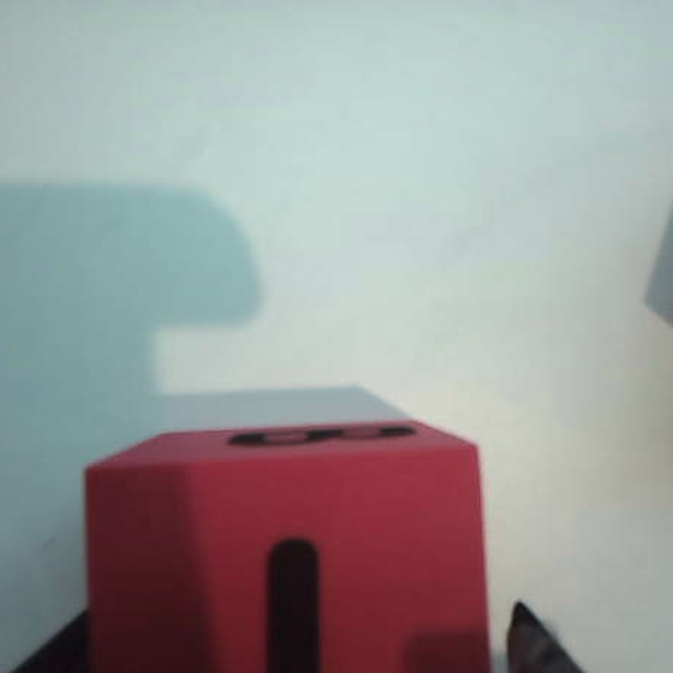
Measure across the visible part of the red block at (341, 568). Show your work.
Actual span ≈ 4.9 cm
Edge pixels: (90, 576), (484, 565)
Span in the image = √((484 − 90)² + (576 − 565)²) = 394 px
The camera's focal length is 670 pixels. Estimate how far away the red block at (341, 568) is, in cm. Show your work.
Depth = focal length × actual span / span in the image = 670 × 4.9 / 394 = 8.3 cm
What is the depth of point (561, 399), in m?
0.141
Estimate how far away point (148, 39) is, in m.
0.135
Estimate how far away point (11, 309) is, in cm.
13.1
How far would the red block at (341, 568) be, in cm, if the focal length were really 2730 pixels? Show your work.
Depth = focal length × actual span / span in the image = 2730 × 4.9 / 394 = 34.0 cm
